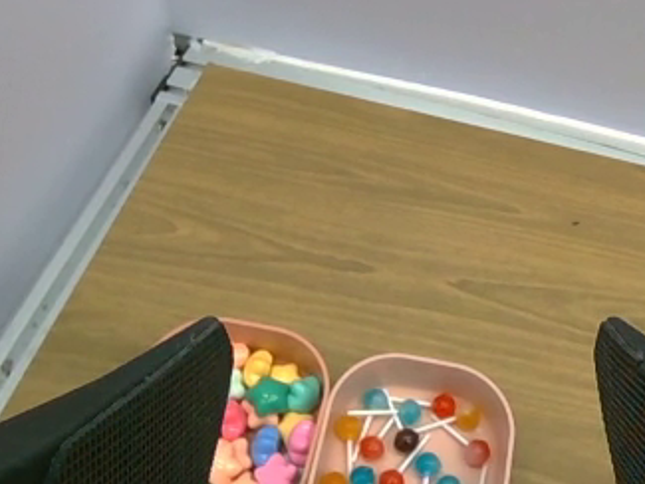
What's the range from the camera to the point at (167, 248)? Report lengths in mm. Answer in JSON.
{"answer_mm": 536}

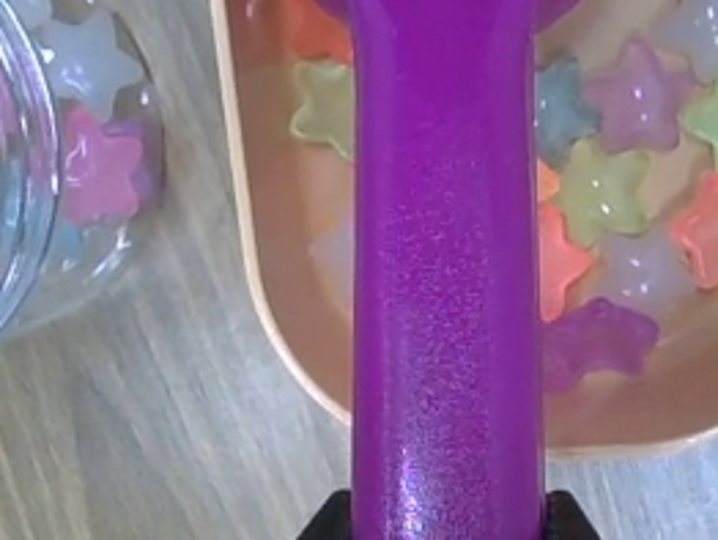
What's the range from the camera to the point at (522, 83)? Report lengths in mm. Answer in JSON.
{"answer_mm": 135}

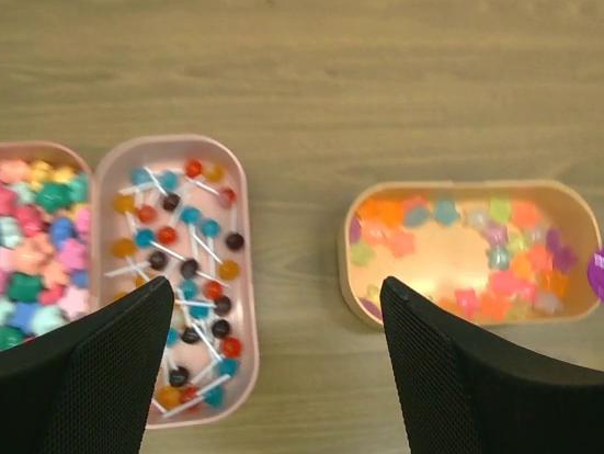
What's the range from the camera to the point at (97, 116)? Report lengths in mm. Answer in JSON.
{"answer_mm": 342}

